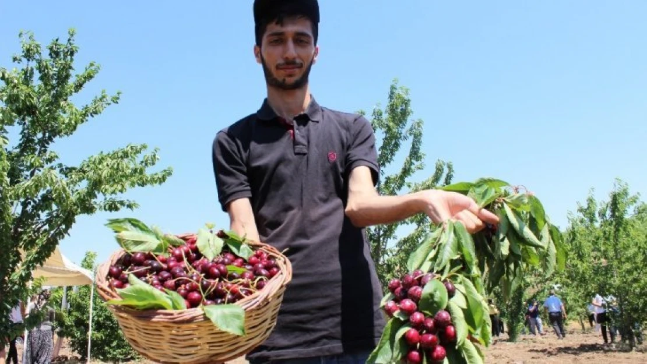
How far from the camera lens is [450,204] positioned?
2049mm

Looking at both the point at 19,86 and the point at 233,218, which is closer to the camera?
the point at 233,218

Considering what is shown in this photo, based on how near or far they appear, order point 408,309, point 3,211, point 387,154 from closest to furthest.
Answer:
point 408,309
point 3,211
point 387,154

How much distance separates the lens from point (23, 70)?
1066 centimetres

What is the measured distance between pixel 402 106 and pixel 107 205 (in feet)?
27.0

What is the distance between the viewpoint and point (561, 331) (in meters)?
21.4

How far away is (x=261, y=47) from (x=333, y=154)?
551mm

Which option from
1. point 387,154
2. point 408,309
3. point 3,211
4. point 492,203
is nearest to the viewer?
point 408,309

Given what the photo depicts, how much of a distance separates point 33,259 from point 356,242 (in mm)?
8909

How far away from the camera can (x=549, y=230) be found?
8.00 ft

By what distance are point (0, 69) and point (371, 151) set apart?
31.7ft

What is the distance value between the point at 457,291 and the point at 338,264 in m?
0.60

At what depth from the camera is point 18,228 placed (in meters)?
9.95

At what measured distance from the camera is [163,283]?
1.88 metres

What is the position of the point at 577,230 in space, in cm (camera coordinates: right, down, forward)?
(722, 137, 1645)

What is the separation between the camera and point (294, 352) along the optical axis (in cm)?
218

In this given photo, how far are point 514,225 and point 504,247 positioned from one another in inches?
3.9

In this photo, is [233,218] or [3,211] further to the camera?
[3,211]

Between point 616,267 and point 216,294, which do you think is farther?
point 616,267

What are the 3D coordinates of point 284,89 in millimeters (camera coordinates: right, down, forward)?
(-167, -394, 2463)

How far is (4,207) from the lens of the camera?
360 inches

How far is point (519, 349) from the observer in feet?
57.0

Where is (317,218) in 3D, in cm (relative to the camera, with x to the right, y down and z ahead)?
(-2, 15, 230)
